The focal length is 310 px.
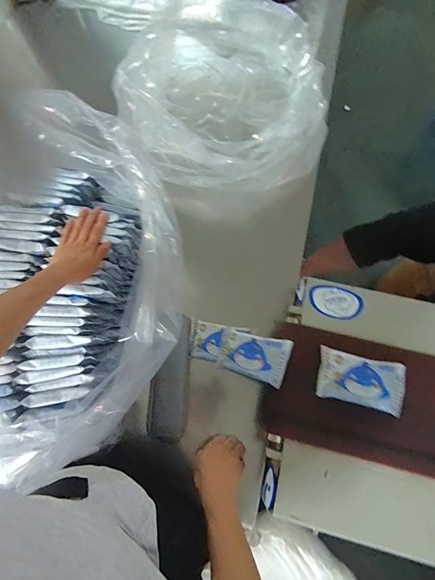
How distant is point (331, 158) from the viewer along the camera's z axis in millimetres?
1998

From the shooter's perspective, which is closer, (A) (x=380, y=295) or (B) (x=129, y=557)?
(B) (x=129, y=557)

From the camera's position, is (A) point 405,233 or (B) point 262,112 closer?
(B) point 262,112

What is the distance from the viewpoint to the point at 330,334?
1.933 ft

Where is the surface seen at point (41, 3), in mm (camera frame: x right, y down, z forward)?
(-623, -1011, 1002)

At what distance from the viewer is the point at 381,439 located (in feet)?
1.90

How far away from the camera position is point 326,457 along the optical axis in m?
0.55

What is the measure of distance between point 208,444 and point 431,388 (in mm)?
415

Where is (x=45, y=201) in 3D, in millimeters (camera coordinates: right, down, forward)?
(-348, -179, 593)

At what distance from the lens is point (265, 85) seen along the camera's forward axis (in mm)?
872

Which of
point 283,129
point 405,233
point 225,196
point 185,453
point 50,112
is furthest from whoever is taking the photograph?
point 405,233

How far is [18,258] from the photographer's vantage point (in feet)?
1.87

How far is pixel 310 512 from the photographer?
521 millimetres

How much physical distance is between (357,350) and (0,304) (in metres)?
0.58

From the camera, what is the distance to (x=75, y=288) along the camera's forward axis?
1.767ft

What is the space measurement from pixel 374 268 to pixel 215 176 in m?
0.61

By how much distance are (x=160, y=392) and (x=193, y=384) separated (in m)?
0.60

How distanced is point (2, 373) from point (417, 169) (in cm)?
233.5

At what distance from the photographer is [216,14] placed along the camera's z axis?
94.2 centimetres

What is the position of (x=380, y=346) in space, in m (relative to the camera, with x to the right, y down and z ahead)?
(0.293, 0.102, 0.587)

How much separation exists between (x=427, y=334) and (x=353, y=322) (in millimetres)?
129

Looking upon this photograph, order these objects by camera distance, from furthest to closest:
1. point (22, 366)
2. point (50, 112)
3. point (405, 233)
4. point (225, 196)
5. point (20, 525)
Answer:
point (405, 233) → point (225, 196) → point (22, 366) → point (50, 112) → point (20, 525)

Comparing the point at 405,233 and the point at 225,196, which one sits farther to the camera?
the point at 405,233
